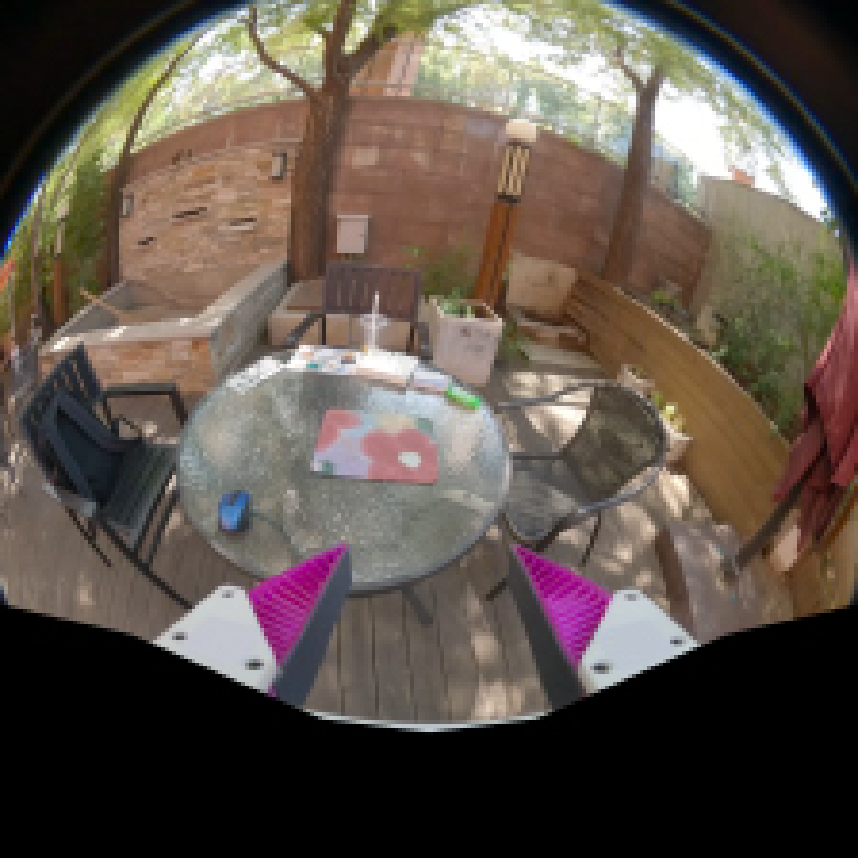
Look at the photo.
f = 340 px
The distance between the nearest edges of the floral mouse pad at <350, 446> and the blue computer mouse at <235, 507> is 151 millimeters.
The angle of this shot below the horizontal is 40°.
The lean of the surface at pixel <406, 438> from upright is 89°.
